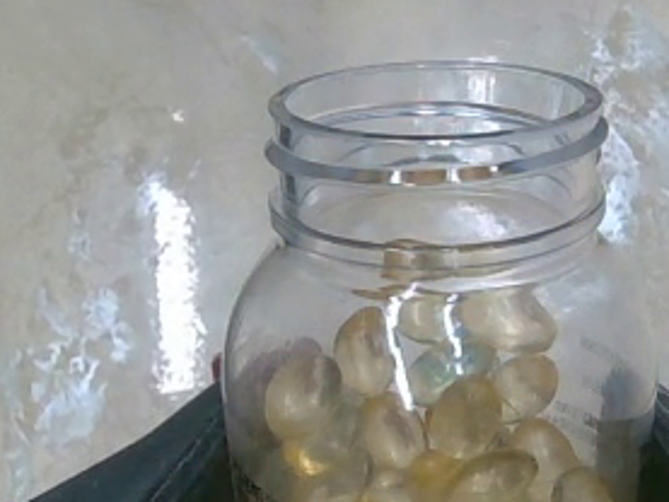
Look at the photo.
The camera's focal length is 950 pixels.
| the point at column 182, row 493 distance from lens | 9.5cm |
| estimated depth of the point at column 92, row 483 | 9.8cm |
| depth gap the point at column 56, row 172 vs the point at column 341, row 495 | 28.2cm |
